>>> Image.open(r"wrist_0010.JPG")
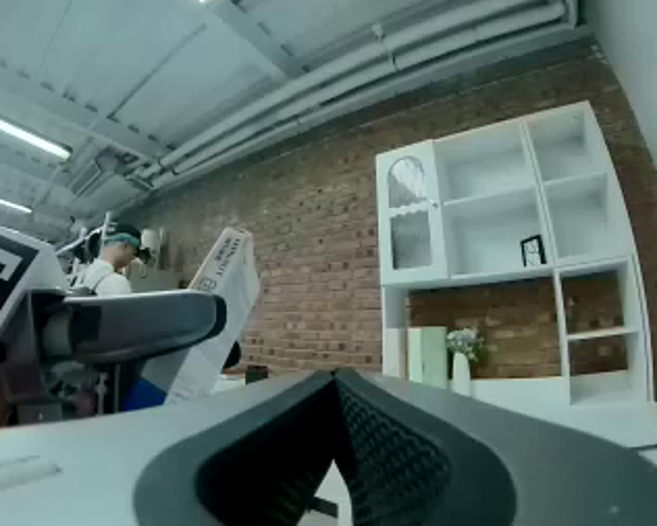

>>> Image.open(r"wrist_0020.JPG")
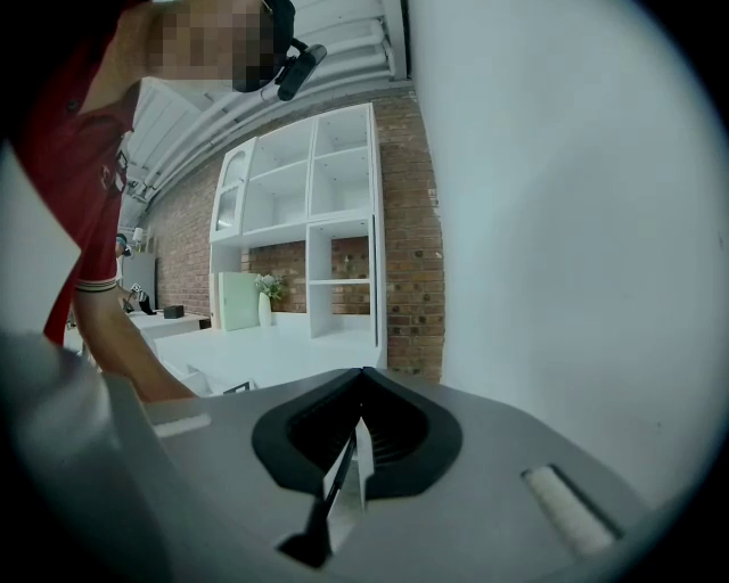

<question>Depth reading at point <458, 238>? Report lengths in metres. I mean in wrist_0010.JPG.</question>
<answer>I'd say 1.45 m.</answer>
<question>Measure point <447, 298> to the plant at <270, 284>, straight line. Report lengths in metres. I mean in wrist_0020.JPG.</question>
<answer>approx 0.98 m</answer>
